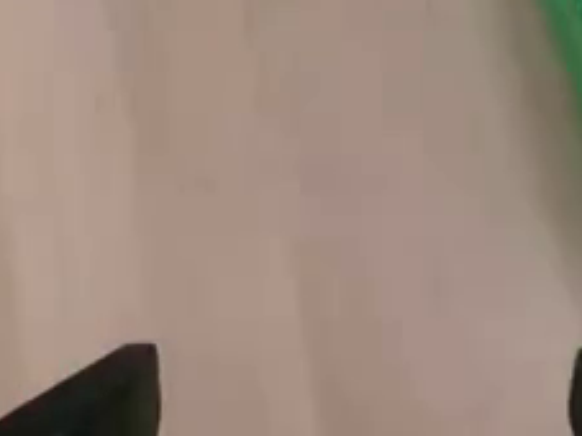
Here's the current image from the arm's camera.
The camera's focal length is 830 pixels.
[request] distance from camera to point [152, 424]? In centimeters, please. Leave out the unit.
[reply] 10.1
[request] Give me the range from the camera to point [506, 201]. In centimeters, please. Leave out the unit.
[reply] 29.2
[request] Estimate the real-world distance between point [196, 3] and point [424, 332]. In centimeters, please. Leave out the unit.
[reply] 14.4
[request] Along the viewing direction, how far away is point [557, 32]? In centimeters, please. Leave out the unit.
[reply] 29.8
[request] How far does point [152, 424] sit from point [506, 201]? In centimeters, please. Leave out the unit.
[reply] 21.5
